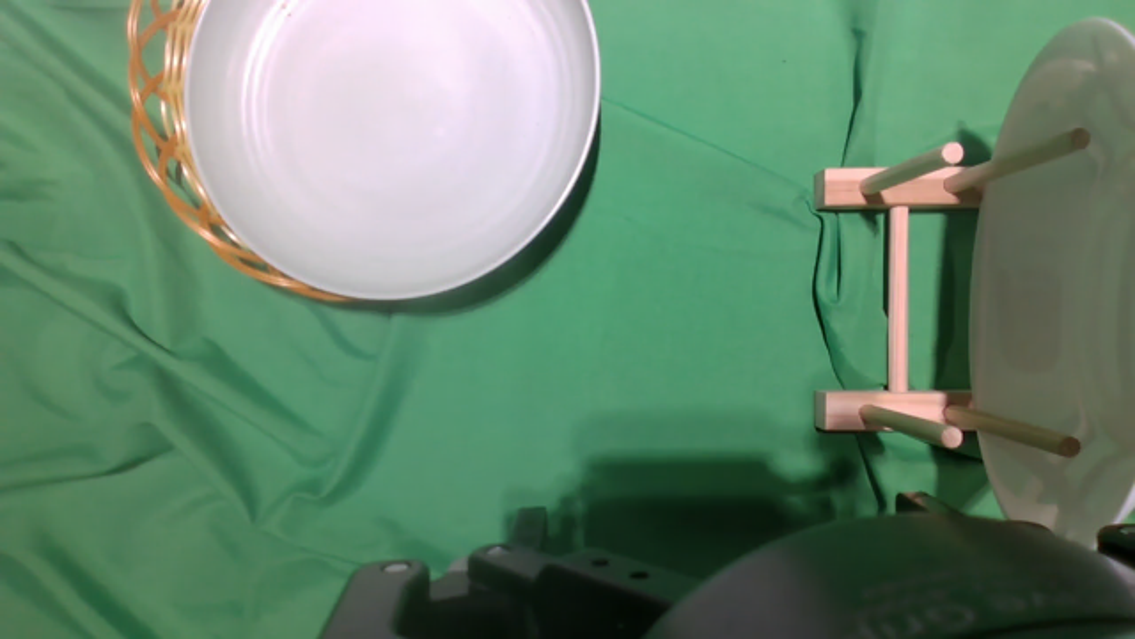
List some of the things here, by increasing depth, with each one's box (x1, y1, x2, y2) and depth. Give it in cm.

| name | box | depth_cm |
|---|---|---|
| white plate | [970, 20, 1135, 545] | 32.8 |
| gold wire basket | [126, 0, 348, 302] | 39.6 |
| white plate | [186, 0, 599, 300] | 40.2 |

